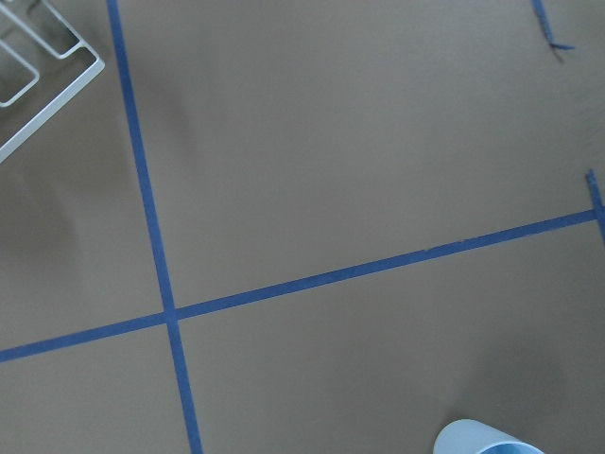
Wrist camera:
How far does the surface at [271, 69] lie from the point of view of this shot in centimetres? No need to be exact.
about 41 centimetres
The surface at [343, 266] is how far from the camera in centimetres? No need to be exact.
about 39 centimetres
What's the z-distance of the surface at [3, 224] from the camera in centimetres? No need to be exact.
about 39 centimetres
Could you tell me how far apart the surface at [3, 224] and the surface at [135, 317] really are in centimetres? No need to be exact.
about 15 centimetres
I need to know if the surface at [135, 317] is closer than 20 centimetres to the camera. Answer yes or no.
no
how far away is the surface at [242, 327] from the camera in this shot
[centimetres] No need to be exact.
about 39 centimetres
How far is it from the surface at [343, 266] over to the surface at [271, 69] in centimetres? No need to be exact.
about 20 centimetres
